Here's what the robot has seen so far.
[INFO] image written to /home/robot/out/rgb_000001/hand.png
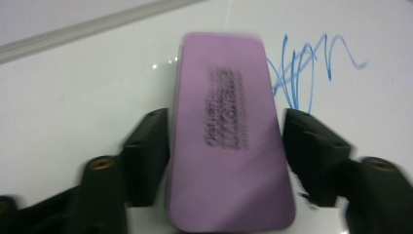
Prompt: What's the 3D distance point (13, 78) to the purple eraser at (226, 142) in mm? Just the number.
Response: 150

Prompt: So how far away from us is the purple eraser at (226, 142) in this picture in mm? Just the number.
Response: 90

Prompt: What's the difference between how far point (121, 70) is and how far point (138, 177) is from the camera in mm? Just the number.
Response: 78

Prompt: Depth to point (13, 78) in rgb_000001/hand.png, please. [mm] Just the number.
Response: 140

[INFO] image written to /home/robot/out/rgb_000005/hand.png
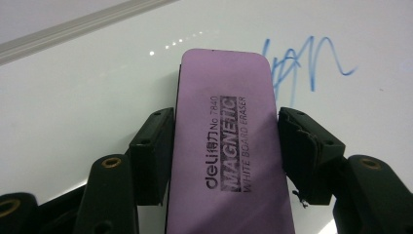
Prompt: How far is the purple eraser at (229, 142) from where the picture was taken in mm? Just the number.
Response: 87

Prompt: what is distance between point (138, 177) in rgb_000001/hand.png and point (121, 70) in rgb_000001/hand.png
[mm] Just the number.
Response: 102

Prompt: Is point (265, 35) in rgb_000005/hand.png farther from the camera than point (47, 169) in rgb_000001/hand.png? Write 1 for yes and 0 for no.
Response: 1

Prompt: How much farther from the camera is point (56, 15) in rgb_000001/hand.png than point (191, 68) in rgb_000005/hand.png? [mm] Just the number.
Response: 85

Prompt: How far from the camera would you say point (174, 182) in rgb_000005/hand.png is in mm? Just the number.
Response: 79

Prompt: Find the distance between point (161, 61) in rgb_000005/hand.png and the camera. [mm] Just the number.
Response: 152

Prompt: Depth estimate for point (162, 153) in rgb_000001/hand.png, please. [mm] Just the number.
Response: 89

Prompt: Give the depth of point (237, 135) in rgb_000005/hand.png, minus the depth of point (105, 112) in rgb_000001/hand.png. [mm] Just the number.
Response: -45

